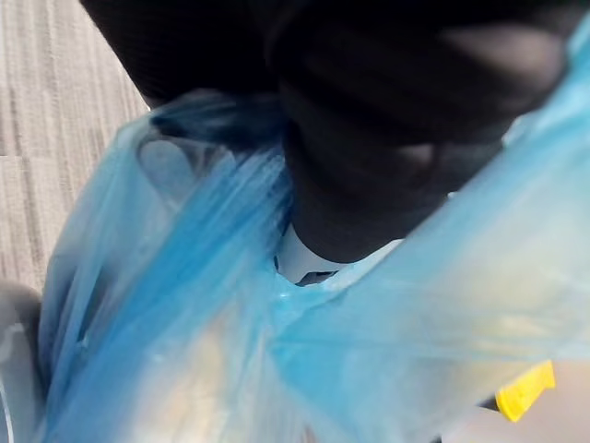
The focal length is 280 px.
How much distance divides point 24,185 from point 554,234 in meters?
0.71

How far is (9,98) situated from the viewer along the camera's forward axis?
48.3 centimetres

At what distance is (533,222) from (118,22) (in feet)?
0.65

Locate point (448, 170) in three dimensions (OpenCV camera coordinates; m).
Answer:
(0.036, -0.015, 0.069)

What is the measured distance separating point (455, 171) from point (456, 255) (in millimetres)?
104

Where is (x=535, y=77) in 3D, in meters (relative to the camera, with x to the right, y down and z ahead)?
(0.038, -0.025, 0.045)

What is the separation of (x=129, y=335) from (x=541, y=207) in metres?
0.21

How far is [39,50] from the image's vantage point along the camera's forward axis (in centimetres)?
51.8

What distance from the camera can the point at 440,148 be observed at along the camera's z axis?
2.43 inches

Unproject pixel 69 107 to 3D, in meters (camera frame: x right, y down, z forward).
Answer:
(-0.449, -0.237, 0.538)

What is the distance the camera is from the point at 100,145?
0.56 metres

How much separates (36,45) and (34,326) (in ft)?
2.27

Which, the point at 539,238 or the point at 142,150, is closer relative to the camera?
the point at 142,150

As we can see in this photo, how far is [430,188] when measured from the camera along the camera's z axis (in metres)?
0.07

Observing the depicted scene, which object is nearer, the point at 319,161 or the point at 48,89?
the point at 319,161

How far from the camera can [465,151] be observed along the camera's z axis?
0.216ft

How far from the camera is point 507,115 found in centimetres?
5.5

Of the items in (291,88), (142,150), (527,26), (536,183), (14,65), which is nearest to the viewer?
(527,26)

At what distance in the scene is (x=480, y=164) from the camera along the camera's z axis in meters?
0.07

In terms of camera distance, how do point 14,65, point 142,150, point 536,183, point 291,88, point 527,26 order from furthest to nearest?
point 14,65
point 536,183
point 142,150
point 291,88
point 527,26

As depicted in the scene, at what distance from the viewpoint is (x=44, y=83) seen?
20.37 inches

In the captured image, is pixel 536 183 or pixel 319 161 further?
pixel 536 183

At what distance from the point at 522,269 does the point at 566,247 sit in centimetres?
2.6
